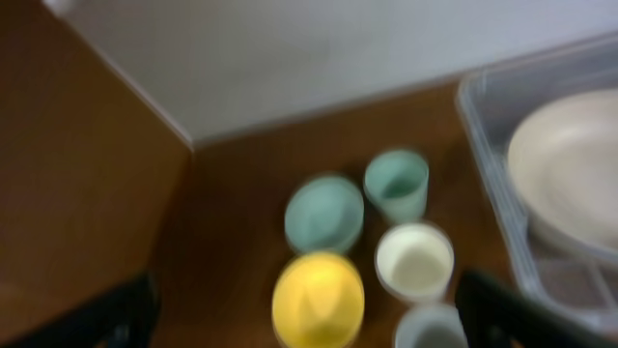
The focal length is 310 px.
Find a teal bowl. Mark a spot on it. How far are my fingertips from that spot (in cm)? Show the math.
Where the fingertips would meet: at (306, 285), depth ~ 9.5 cm
Teal bowl: at (324, 211), depth ~ 50.1 cm
Forward = object depth - fingertip depth = 50.1 - 9.5 = 40.6 cm
Right of the fingertips ~ 2.5 cm
Down from the fingertips ~ 2.4 cm
Total distance = sqrt(forward**2 + right**2 + down**2) = sqrt(40.6**2 + 2.5**2 + 2.4**2) = 40.7 cm
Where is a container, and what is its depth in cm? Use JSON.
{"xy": [570, 283], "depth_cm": 32.9}
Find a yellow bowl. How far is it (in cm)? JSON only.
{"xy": [319, 296], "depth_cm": 42.6}
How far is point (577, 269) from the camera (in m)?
0.333
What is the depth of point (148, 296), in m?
0.089
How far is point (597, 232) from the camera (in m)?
0.321
